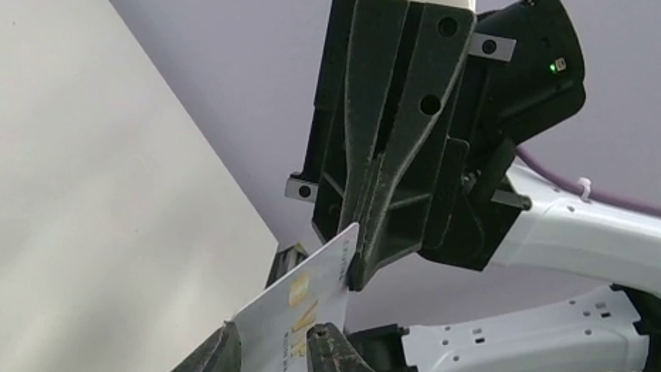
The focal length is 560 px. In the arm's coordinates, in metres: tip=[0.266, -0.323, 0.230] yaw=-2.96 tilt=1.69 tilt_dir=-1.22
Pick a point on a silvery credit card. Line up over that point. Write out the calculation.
Silvery credit card: at (309, 294)
Spot straight below the gripper: (242, 348)
Gap right in the picture ≈ 0.014 m
Gap up in the picture ≈ 0.027 m
Picture right, in the arm's axes = (cos(yaw), sin(yaw)) = (cos(-2.96), sin(-2.96)) = (-0.984, -0.181)
Picture up, in the arm's axes = (-sin(yaw), cos(yaw)) = (0.181, -0.984)
Move = gap right * picture right + gap up * picture up = 0.014 * (-0.984, -0.181) + 0.027 * (0.181, -0.984) = (-0.009, -0.029) m
Target = tip + move = (0.266, -0.323) + (-0.009, -0.029) = (0.257, -0.352) m
Distance to move = sqrt((-0.009)^2 + (-0.029)^2) = 0.030 m
Lined up already (within 0.02 m)? 0.030 >= 0.02, so no
